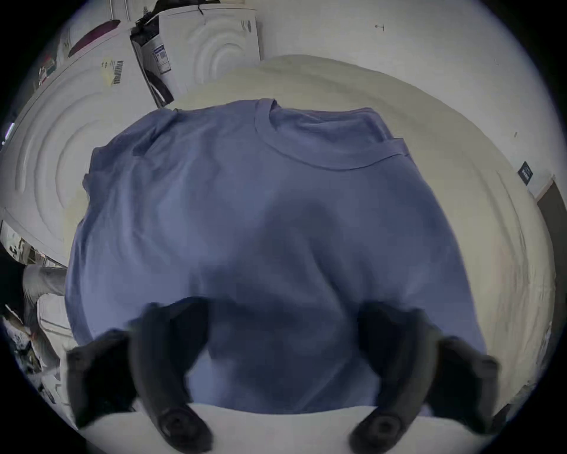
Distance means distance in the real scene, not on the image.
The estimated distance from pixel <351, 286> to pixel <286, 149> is 12.6 cm.
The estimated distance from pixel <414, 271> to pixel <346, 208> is 7.0 cm.
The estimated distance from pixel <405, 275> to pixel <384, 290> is 2.1 cm.
